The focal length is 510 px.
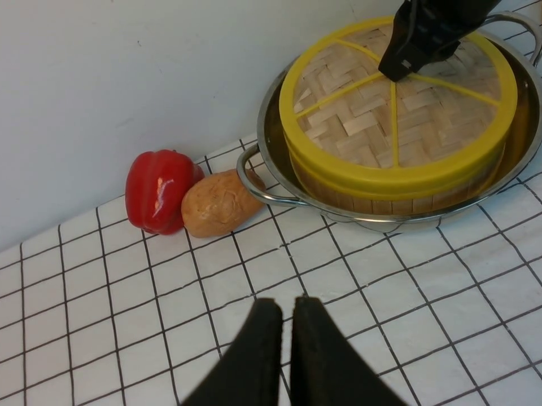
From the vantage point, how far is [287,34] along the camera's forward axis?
1.784ft

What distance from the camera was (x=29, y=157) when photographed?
528 millimetres

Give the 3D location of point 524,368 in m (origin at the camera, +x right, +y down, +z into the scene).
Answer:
(0.195, 0.128, 0.392)

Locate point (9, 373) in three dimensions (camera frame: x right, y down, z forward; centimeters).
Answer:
(-25.2, 16.5, 49.4)

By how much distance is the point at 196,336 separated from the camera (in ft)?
1.55

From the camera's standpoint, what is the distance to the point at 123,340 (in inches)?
19.18

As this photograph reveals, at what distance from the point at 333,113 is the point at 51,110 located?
10.77 inches

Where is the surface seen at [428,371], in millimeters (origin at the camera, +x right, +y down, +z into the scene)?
(126, 135, 408)

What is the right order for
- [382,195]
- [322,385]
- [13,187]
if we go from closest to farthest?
[322,385] → [382,195] → [13,187]

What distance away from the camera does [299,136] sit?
1.555 feet

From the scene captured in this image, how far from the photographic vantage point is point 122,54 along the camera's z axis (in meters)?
0.49

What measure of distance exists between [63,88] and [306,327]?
46.2cm

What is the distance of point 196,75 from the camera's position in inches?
21.08

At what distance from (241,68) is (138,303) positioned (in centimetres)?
26.8

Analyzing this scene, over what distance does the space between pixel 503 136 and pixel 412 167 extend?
8.0 cm

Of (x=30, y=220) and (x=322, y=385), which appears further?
(x=30, y=220)

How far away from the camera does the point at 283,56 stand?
1.835 feet

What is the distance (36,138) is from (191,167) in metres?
0.15

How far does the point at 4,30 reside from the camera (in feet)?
1.43

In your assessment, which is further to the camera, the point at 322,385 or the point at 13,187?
the point at 13,187

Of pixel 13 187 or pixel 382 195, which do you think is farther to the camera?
pixel 13 187

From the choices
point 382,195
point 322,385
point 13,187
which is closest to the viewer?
point 322,385

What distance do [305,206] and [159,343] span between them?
0.19m
